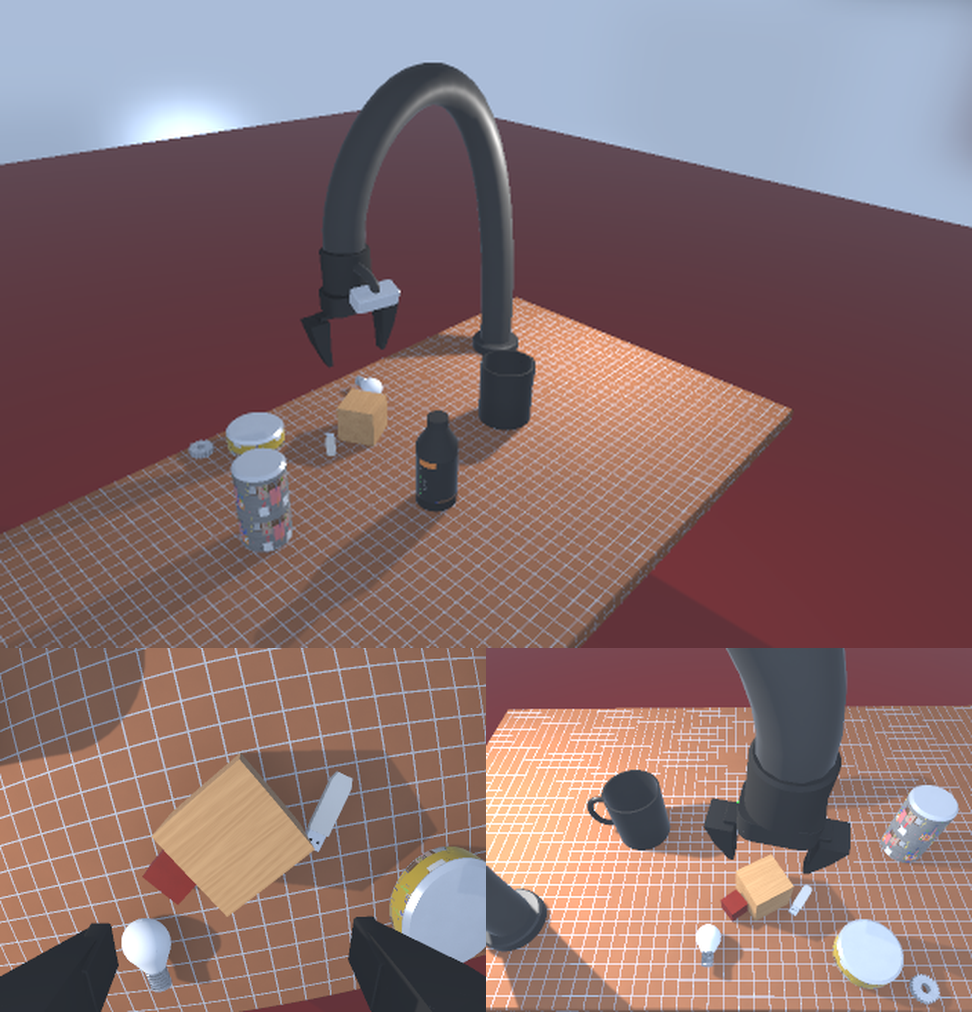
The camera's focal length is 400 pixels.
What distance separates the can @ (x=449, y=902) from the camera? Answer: 9.4 inches, roughly.
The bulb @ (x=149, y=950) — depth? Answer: Maybe 9.8 inches.
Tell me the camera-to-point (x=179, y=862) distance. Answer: Approximately 8.1 inches.
